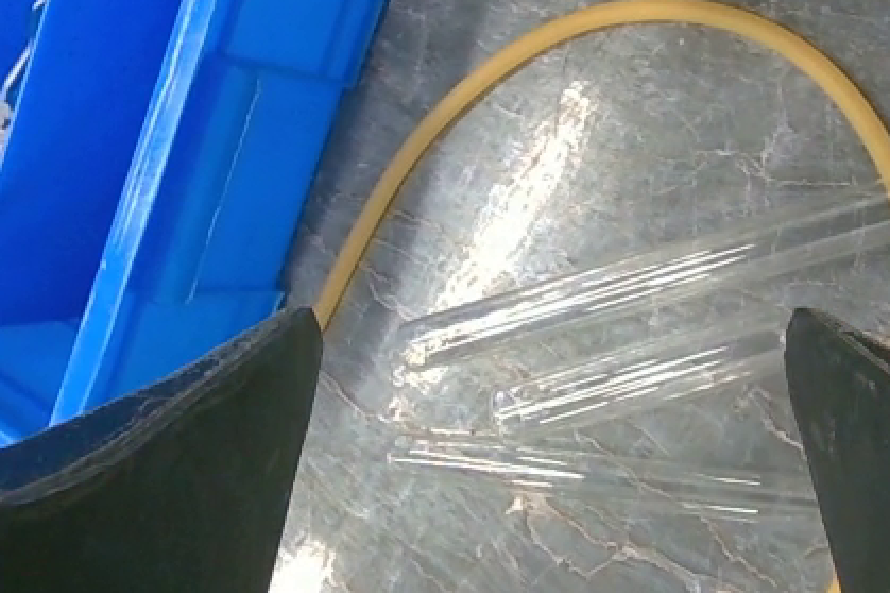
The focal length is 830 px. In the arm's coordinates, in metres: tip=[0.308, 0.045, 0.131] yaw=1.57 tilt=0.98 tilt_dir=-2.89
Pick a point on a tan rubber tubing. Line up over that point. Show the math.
Tan rubber tubing: at (653, 7)
Where the gripper would land: (684, 310)
Gap right in the image ≈ -0.007 m
Gap up in the image ≈ 0.096 m
Image right, in the arm's axes = (cos(yaw), sin(yaw)) = (cos(1.57), sin(1.57)) = (0.001, 1.000)
Image up, in the arm's axes = (-sin(yaw), cos(yaw)) = (-1.000, 0.001)
Move = gap right · image right + gap up · image up = -0.007 · (0.001, 1.000) + 0.096 · (-1.000, 0.001) = (-0.096, -0.007) m
Goal = tip + move = (0.308, 0.045) + (-0.096, -0.007) = (0.212, 0.038) m
Length of the move = √((-0.096)² + (-0.007)²) = 0.096 m
Lined up already (within 0.02 m)? 0.096 ≥ 0.02, so no
